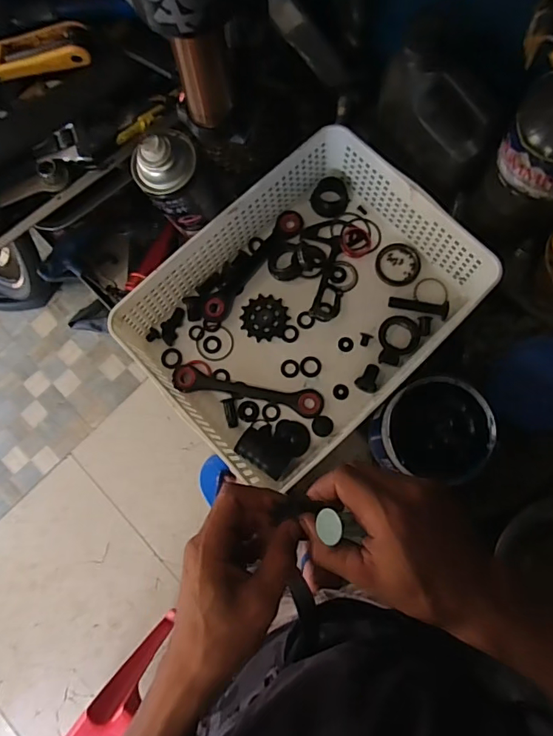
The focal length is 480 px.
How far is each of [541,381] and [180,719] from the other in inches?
18.33

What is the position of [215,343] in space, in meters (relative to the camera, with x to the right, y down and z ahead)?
(-0.069, -0.028, 0.545)

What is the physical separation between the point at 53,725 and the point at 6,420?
866 mm

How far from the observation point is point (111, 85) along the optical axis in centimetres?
51.5

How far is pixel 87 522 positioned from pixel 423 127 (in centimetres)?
133.4

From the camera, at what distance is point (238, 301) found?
0.549 metres

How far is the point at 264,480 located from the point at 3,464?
1.261 meters

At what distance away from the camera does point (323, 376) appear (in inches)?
20.94

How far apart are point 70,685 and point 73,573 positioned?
30.0 cm

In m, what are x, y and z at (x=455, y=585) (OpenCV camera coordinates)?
(0.113, 0.138, 0.303)

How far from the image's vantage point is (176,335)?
548 mm

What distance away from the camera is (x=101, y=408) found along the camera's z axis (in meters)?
1.447

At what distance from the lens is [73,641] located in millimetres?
1332

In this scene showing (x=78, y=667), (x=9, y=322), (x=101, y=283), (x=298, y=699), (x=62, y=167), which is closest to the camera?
(x=298, y=699)

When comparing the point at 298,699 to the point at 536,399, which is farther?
the point at 536,399

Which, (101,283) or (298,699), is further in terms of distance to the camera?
(101,283)

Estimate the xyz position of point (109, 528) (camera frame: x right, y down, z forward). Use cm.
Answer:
(-47.6, 46.0, 135.8)

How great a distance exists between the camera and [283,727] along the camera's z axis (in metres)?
0.324

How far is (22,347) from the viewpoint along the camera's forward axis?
1.522 meters

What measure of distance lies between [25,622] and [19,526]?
26.7cm

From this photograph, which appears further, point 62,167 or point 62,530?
point 62,530

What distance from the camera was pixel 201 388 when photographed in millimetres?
523

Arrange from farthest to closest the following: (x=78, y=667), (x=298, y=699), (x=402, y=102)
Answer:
1. (x=78, y=667)
2. (x=402, y=102)
3. (x=298, y=699)
